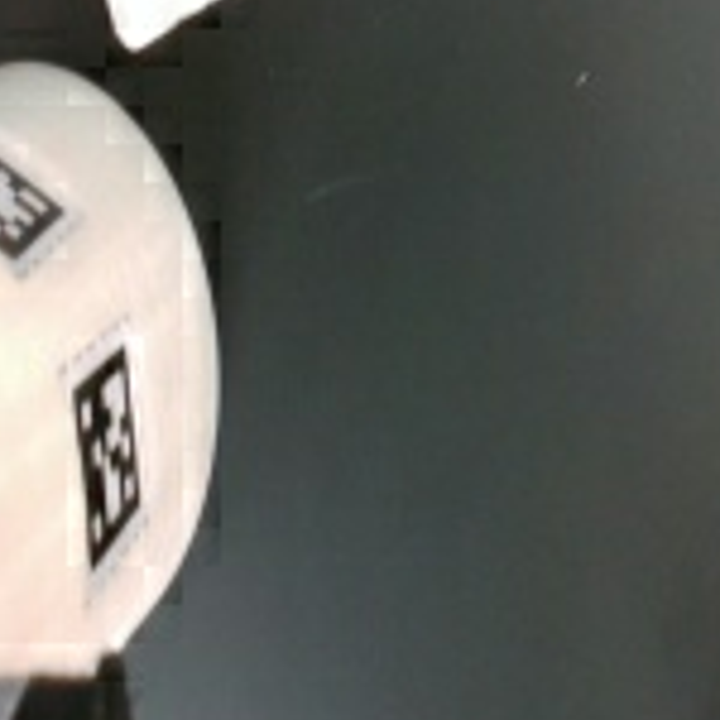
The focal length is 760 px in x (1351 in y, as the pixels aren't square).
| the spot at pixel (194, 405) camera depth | 19 cm |
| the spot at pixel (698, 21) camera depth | 18 cm |
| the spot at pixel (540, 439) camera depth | 20 cm |
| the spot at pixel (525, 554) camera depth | 20 cm |
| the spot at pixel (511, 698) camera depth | 21 cm |
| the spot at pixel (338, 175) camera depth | 19 cm |
